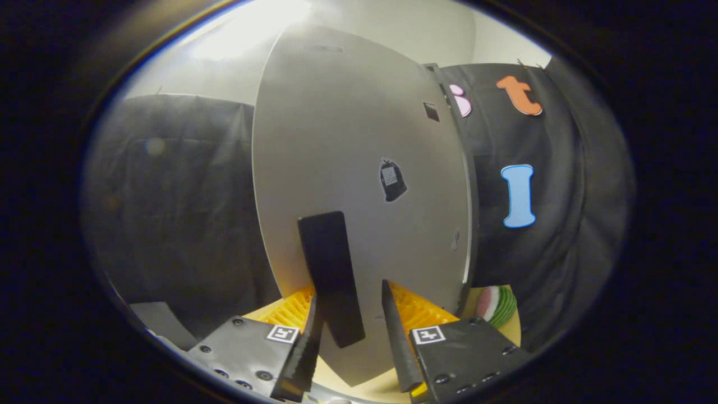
What's the camera depth reading for pixel column 482, row 224? Give it in metres.
Answer:
About 0.695 m
What's the depth to pixel column 474, row 122? Give it in metres.
Answer:
About 0.615 m
Where along the depth axis is pixel column 303, row 308, counting from the camera? Give it in metres.
Answer:
About 0.096 m
